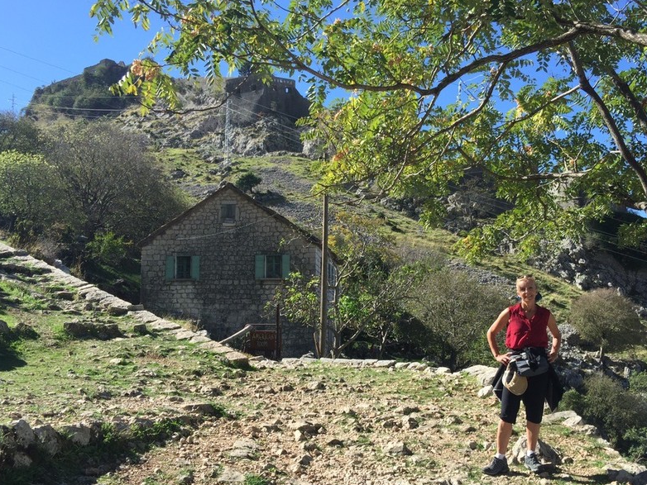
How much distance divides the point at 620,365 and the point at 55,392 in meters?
32.7

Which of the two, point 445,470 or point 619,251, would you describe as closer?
point 445,470

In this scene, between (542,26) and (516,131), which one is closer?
(542,26)

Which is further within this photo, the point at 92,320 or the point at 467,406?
the point at 92,320

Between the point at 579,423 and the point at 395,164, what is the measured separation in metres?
4.21

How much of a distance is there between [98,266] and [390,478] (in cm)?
2769

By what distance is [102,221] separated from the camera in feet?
120

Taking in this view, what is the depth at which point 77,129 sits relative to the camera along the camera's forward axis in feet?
141

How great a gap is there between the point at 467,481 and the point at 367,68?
3.70 m

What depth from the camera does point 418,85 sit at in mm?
5588

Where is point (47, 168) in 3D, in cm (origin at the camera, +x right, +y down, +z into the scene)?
(-1509, -401, 3613)

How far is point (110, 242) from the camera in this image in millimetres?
31481

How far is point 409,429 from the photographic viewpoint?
7205 mm

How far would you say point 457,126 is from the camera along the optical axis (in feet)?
21.0

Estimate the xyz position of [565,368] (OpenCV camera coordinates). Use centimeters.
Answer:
(1005, 526, 2632)

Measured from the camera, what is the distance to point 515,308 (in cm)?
590

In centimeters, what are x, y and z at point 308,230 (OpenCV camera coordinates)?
(-57, -43, 2450)

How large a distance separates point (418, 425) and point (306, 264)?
55.7 ft

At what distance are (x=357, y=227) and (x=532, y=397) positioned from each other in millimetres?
16955

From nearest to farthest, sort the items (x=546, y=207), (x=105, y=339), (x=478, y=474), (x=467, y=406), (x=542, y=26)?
(x=542, y=26)
(x=478, y=474)
(x=546, y=207)
(x=467, y=406)
(x=105, y=339)

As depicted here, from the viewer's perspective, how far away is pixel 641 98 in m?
6.58

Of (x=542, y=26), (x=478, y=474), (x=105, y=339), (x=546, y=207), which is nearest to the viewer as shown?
(x=542, y=26)

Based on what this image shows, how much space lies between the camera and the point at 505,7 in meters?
4.51
